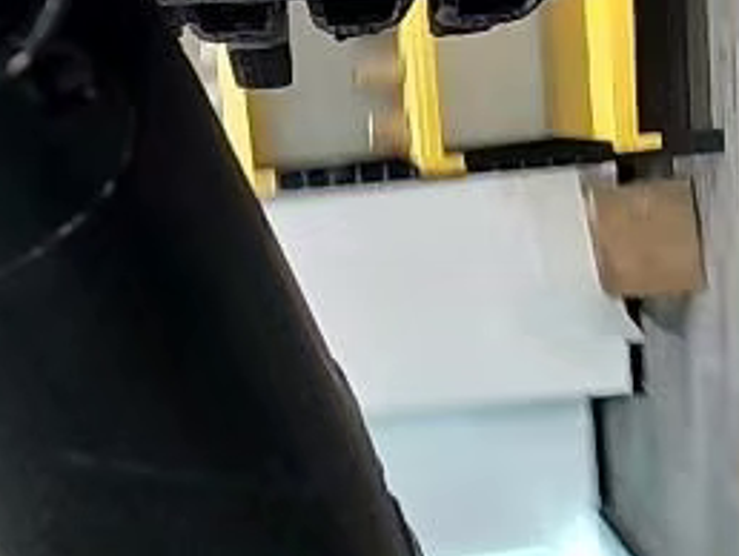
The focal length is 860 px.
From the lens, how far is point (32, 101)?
0.052 metres

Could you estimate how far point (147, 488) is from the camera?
0.066m

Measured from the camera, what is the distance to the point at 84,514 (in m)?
0.065

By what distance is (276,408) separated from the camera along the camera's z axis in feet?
0.237

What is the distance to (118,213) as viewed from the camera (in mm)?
58

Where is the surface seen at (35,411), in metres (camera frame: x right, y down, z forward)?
(-0.024, 0.010, 0.060)

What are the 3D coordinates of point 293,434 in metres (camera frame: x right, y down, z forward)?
(-0.007, 0.013, 0.074)

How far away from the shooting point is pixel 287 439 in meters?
0.073

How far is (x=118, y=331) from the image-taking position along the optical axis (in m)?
0.061

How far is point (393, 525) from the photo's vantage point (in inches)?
3.47

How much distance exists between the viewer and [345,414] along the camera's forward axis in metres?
0.080

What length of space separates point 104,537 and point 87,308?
20 mm

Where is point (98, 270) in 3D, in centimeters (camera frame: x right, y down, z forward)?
(-1.9, -0.1, 5.8)
